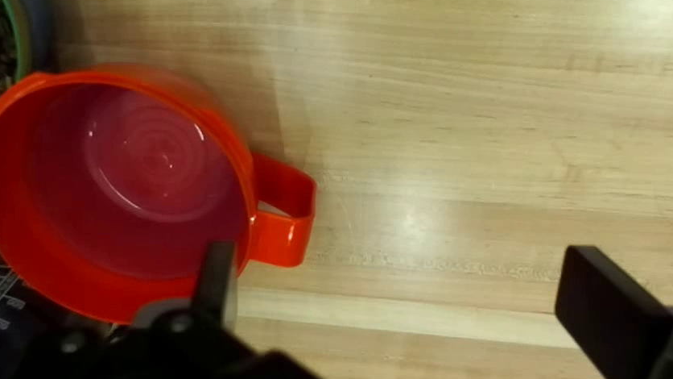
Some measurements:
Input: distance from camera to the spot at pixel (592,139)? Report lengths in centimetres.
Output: 33.8 cm.
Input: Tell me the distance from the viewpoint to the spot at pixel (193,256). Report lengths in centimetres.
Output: 34.8 cm.
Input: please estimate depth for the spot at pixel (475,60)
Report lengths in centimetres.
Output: 31.9 cm.
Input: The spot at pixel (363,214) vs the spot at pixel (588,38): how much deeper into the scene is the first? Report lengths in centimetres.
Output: 5.0 cm.
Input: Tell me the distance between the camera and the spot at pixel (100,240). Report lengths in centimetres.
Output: 33.7 cm.
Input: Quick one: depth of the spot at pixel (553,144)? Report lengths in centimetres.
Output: 34.0 cm.
